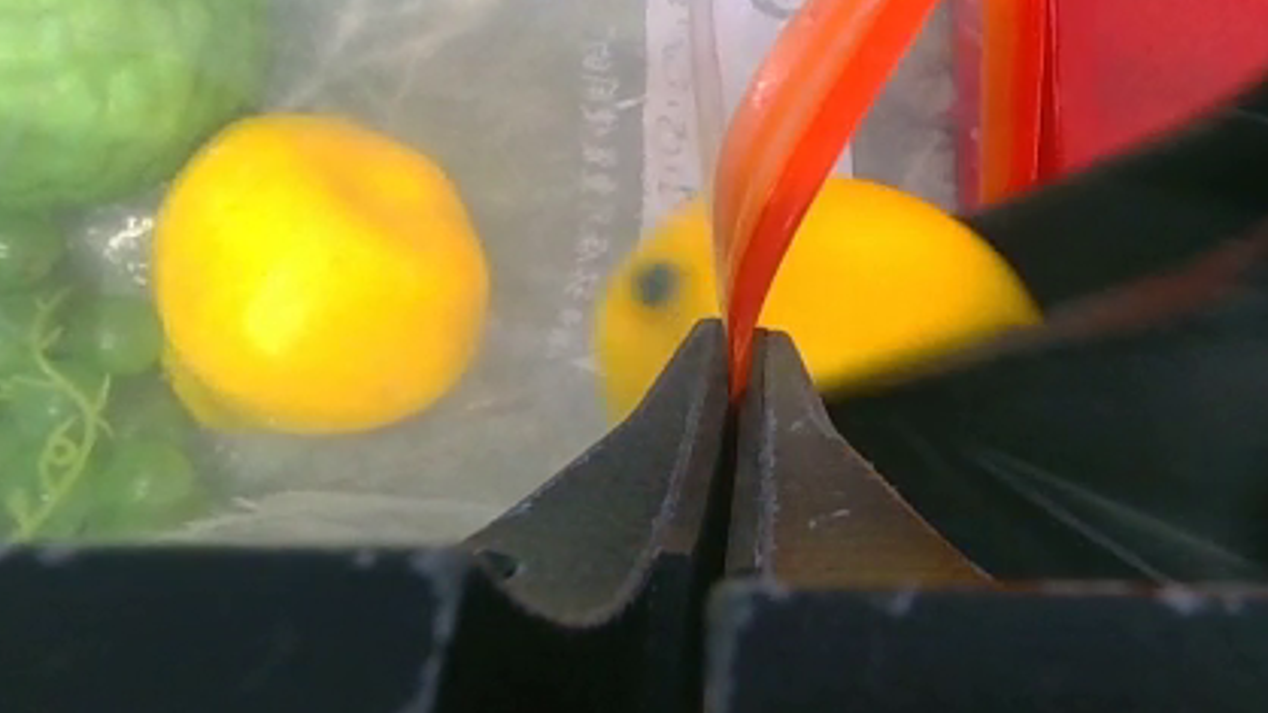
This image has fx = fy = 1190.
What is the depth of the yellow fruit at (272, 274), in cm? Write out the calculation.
True size ≈ 6.7 cm
Endpoints: (153, 274), (486, 274)
Apparent size = 486 - 153 = 333 px
Distance = focal length * true size / apparent size = 1190 * 6.7 / 333 = 23.9 cm
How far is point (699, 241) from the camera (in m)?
0.164
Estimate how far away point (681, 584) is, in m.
0.073
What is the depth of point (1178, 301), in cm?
13.0
